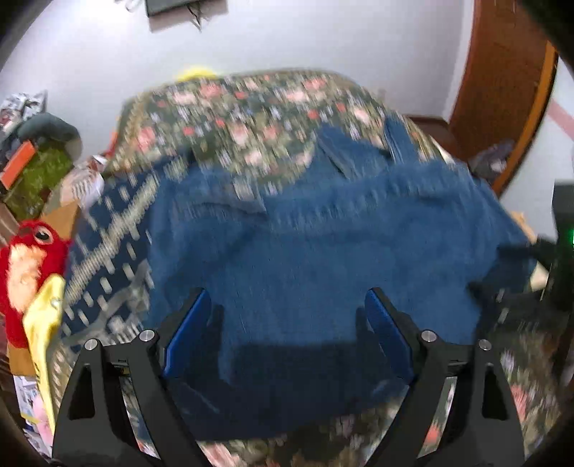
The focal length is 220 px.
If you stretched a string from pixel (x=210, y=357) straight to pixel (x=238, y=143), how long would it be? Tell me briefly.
The Euclidean distance from pixel (x=210, y=357) to pixel (x=238, y=143) measures 37.2 centimetres.
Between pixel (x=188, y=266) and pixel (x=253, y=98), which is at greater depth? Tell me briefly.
Measured from the camera, the farther of pixel (x=188, y=266) and pixel (x=253, y=98) is pixel (x=253, y=98).
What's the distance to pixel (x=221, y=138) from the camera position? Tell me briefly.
Looking through the camera, pixel (x=221, y=138) is about 37.8 centimetres away.
